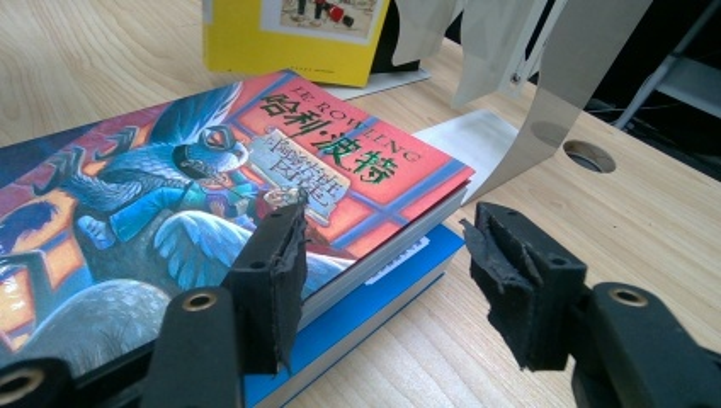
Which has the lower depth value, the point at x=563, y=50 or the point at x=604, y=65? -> The point at x=563, y=50 is closer.
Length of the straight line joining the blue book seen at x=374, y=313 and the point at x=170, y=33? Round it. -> They're about 39 centimeters apart.
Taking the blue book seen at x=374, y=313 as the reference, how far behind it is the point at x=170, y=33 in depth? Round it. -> by 23 centimeters
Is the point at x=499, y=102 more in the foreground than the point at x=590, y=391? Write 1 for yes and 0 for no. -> 0
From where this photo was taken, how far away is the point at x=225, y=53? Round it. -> That's 31 centimeters.
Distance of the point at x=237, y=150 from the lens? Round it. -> Around 21 centimeters.
